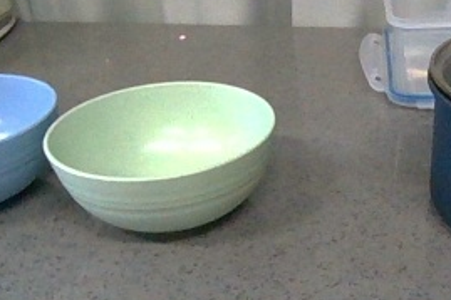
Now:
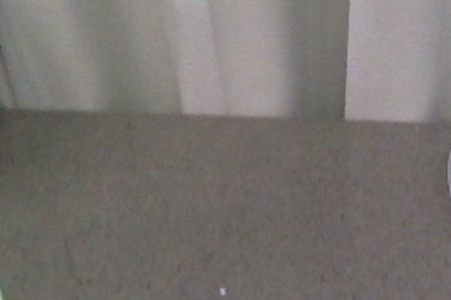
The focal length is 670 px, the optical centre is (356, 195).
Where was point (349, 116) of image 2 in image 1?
[295, 24]
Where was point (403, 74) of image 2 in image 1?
out of view
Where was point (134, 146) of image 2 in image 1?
[125, 40]
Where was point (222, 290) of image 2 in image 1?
hidden
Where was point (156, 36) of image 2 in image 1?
out of view
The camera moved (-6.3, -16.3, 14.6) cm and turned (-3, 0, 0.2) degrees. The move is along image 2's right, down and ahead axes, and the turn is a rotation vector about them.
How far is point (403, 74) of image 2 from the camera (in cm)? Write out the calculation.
Same point in image 1: out of view, so can't triangulate
Depth ≈ 56.4 cm
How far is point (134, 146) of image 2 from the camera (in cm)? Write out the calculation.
Same point in image 1: (125, 40)
Lens distortion: small
With the camera's turn undone = (125, 40) rotated by (3, 0, -0.2) degrees = (121, 3)
Parallax in y = 3 - 146 = -143 px
Pixels from centre = 3 - 195 = -192 px
Depth = (focal length * move down - pixels from centre * move ahead) / parallax = (670 * (-16.3) - (-192) * 14.6) / (-143) = (-10921 - (-2803.2)) / (-143) = -8117.8 / (-143) = 56.8 cm
